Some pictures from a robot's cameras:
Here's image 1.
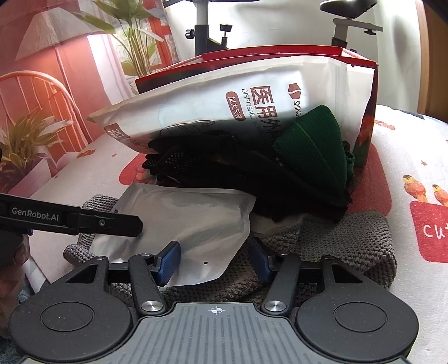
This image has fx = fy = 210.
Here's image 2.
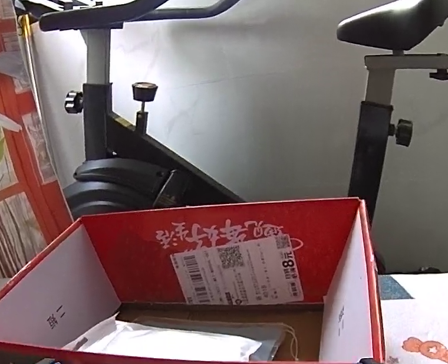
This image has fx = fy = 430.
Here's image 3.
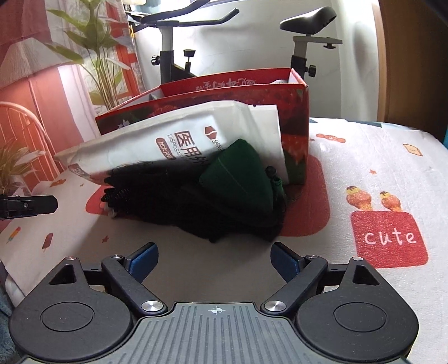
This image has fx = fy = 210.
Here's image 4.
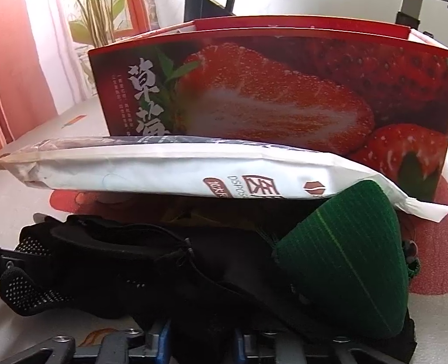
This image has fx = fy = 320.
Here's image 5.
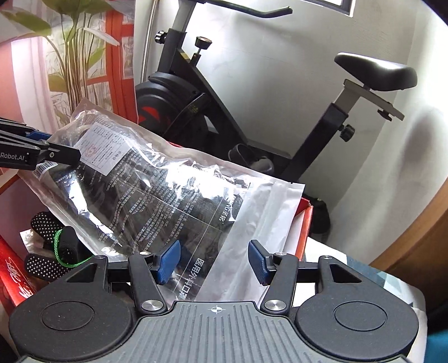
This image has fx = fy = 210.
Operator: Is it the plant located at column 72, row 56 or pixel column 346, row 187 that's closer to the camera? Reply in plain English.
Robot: The plant located at column 72, row 56 is closer to the camera.
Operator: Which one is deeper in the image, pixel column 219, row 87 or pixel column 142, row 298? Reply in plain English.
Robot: Looks like pixel column 219, row 87.
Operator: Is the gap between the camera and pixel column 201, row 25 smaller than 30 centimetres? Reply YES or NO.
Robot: NO
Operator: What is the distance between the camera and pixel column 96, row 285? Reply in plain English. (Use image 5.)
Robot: Looks like 6.2 centimetres.
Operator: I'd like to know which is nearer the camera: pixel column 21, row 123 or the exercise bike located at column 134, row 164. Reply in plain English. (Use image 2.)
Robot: Pixel column 21, row 123.
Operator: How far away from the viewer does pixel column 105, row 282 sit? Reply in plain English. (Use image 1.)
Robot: Approximately 6.9 centimetres.
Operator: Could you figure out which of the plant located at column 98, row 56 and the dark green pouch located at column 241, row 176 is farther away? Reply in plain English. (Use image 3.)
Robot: Probably the plant.
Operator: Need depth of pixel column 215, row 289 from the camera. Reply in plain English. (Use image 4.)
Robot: Looks like 11.4 centimetres.
